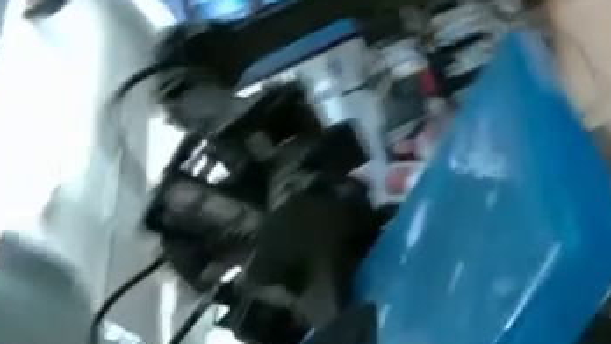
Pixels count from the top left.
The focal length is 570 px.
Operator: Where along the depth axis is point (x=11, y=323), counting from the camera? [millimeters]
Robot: Somewhere near 2165 millimeters.
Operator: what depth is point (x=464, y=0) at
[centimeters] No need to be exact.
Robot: Around 62 centimeters.
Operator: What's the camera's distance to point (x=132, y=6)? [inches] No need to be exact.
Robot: About 159 inches.
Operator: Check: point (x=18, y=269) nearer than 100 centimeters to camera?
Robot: Nope
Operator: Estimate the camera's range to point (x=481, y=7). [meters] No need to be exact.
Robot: Roughly 0.62 meters.
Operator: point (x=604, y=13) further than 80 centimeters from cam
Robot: Nope
